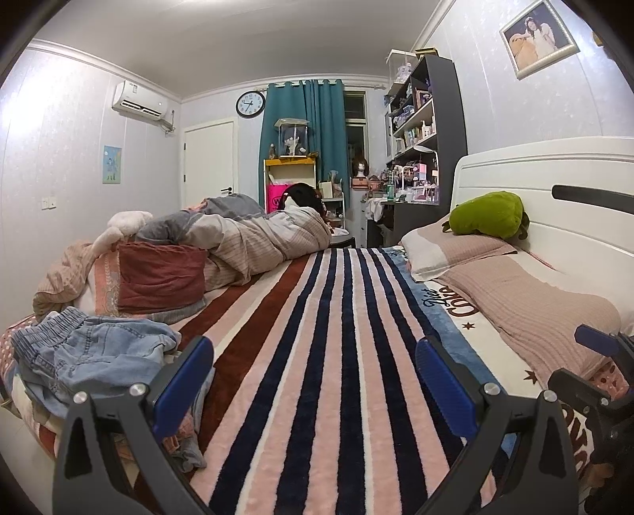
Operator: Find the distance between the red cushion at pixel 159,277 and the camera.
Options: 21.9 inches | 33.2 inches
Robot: 21.9 inches
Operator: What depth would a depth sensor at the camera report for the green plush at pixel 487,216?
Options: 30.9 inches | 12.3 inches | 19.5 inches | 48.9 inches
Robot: 30.9 inches
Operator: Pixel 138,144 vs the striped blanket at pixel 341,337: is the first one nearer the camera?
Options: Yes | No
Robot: No
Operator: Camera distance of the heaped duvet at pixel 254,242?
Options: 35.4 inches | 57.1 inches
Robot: 35.4 inches
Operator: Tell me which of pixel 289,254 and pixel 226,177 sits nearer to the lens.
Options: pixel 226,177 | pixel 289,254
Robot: pixel 289,254
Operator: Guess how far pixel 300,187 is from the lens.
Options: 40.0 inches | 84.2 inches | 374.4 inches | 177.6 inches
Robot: 84.2 inches
